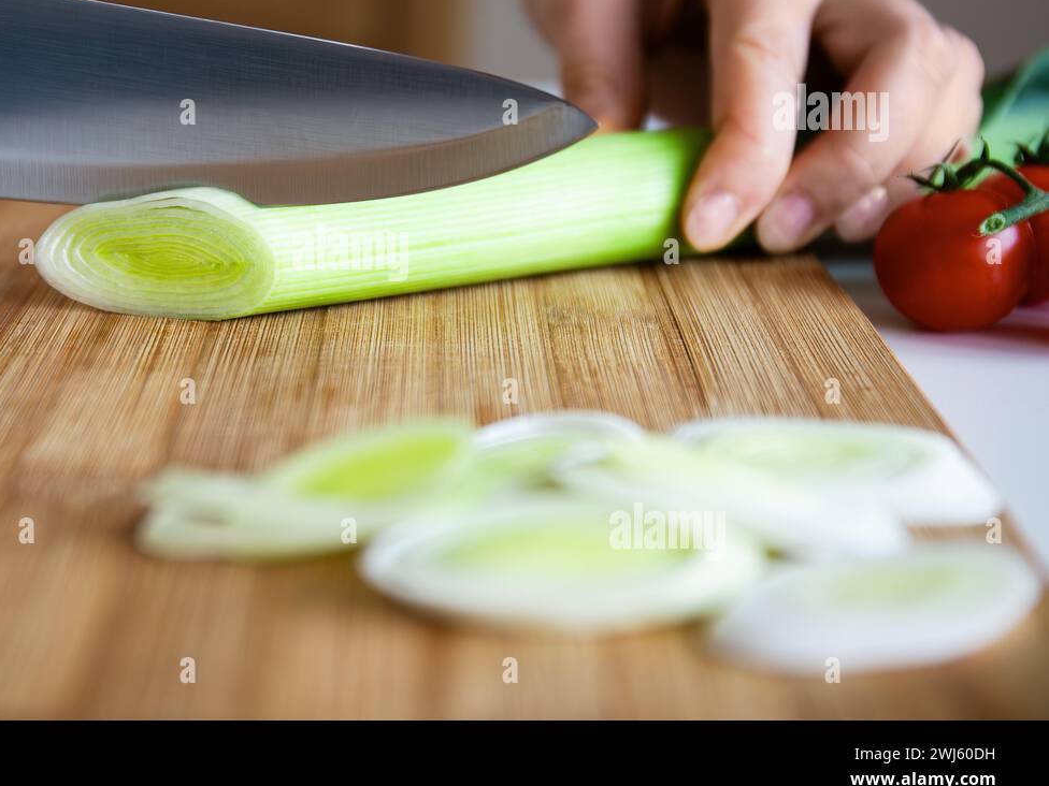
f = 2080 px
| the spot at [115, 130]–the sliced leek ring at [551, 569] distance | 172 mm |
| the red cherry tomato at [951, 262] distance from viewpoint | 478 mm |
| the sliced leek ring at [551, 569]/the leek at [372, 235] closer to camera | the sliced leek ring |
